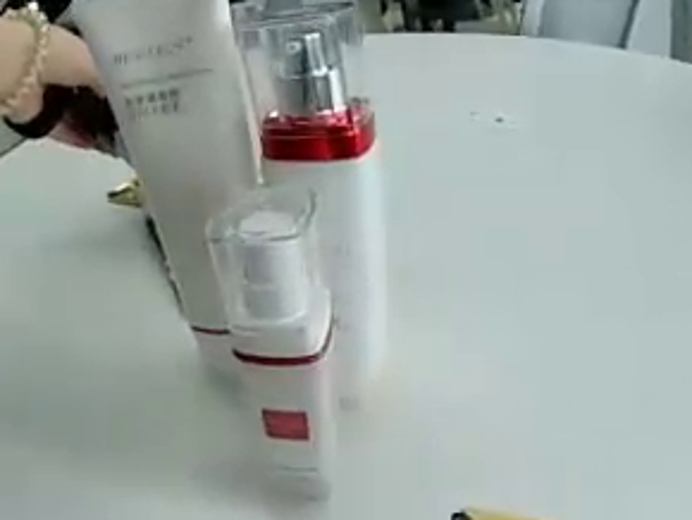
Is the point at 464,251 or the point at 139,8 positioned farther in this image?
the point at 464,251

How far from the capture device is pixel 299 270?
129mm

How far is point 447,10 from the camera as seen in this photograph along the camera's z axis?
3008mm

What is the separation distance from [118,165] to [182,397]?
1.251 feet

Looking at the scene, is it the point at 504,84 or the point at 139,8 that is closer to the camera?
the point at 139,8

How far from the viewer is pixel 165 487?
192mm

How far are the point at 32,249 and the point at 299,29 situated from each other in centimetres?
35.5

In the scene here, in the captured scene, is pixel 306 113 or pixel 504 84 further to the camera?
pixel 504 84

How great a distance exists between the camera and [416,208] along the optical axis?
0.380 metres

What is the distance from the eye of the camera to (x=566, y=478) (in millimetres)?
190

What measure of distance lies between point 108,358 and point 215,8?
0.203 m

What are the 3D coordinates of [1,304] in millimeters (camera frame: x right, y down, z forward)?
(-255, 30, 313)

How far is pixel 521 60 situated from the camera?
2.603ft

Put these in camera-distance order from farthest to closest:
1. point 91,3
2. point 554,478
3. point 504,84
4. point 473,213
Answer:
1. point 504,84
2. point 473,213
3. point 554,478
4. point 91,3

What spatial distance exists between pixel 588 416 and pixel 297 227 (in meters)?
0.179

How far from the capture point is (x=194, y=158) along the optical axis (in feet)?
0.597

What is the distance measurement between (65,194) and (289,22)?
0.428m

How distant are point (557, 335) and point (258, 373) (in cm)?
18.6

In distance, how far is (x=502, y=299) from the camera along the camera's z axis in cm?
28.9

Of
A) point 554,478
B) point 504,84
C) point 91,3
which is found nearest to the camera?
point 91,3

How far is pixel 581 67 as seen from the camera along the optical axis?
0.764m

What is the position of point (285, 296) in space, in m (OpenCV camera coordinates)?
(-0.016, 0.010, 0.131)

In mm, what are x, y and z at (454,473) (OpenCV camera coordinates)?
(51, 86, 197)
